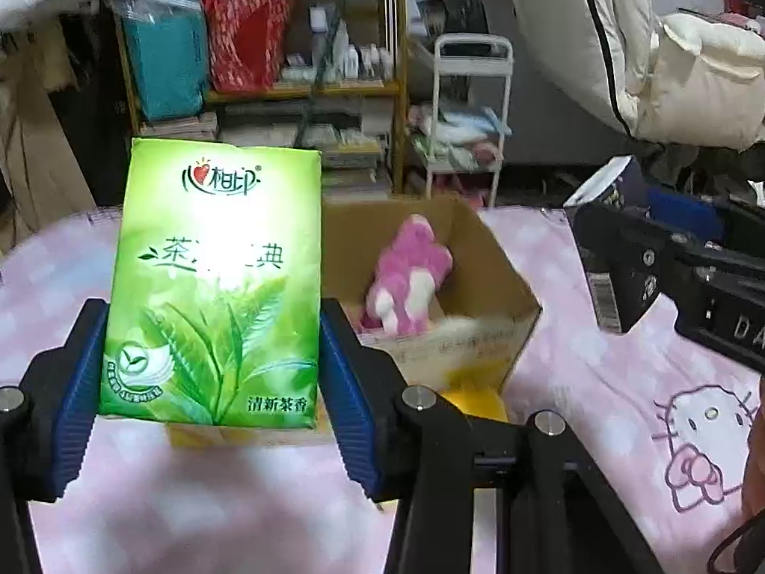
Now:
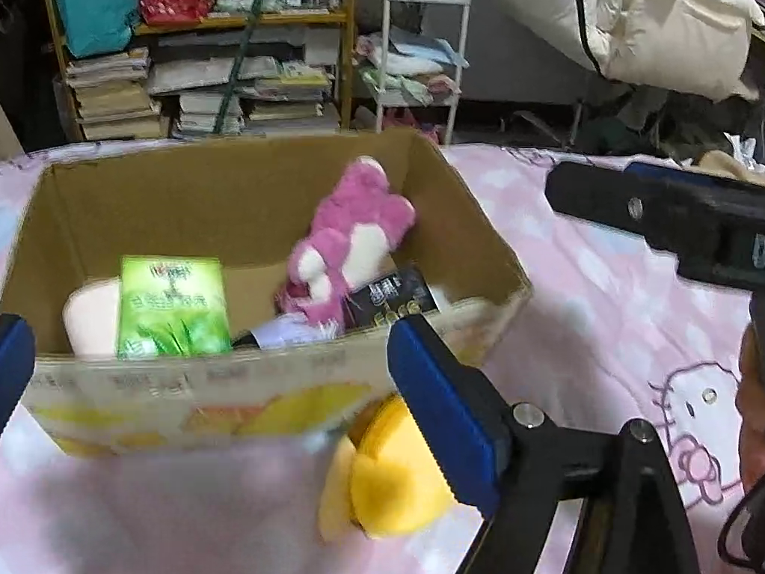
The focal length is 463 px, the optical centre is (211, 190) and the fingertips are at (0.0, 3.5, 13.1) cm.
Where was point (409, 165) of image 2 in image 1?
[452, 223]
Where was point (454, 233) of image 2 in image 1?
[485, 274]
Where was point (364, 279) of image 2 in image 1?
[419, 313]
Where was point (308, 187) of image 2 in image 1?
[367, 242]
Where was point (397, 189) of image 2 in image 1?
[441, 241]
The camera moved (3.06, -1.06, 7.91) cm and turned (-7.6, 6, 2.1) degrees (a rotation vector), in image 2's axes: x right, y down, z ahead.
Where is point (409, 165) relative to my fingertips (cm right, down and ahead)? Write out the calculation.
In image 1: (452, 223)
Lens distortion: too large to triangulate
Estimated depth ≈ 29.3 cm
Right of the camera ≈ 13.4 cm
Down from the camera ≈ -1.7 cm
From the fingertips = (right, down, depth) - fingertips = (13.4, -1.7, 29.3) - (0.0, 3.5, 13.1) = (13.4, -5.2, 16.2) cm
Between the fingers? no
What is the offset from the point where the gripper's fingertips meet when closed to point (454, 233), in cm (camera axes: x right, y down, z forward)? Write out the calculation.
In image 1: (485, 274)
Lens distortion: too large to triangulate
Estimated depth ≈ 24.5 cm
Right of the camera ≈ 14.3 cm
Down from the camera ≈ 2.5 cm
From the fingertips = (right, down, depth) - fingertips = (14.3, 2.5, 24.5) - (0.0, 3.5, 13.1) = (14.3, -1.0, 11.4) cm
Between the fingers? no
